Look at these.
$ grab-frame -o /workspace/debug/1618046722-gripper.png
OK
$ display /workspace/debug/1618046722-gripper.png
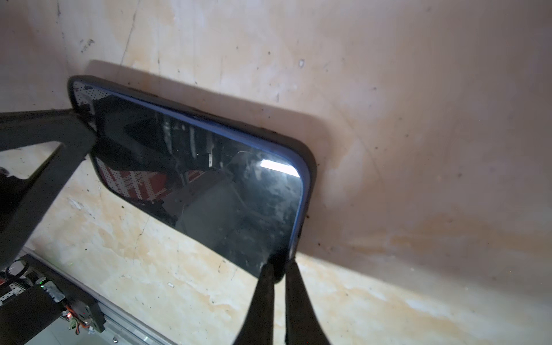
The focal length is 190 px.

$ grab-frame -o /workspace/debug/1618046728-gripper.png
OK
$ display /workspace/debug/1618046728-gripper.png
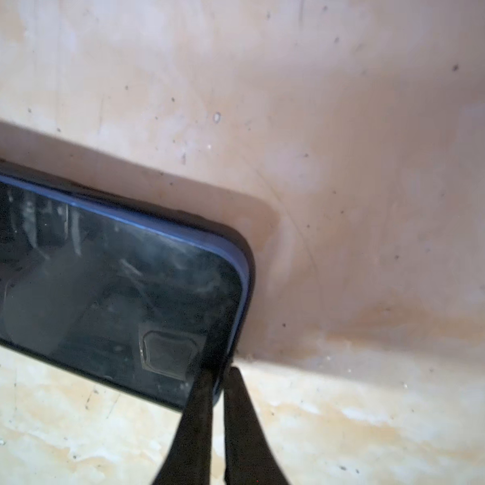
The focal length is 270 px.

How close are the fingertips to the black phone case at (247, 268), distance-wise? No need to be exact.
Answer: 4 cm.
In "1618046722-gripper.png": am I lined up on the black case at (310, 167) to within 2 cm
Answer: No.
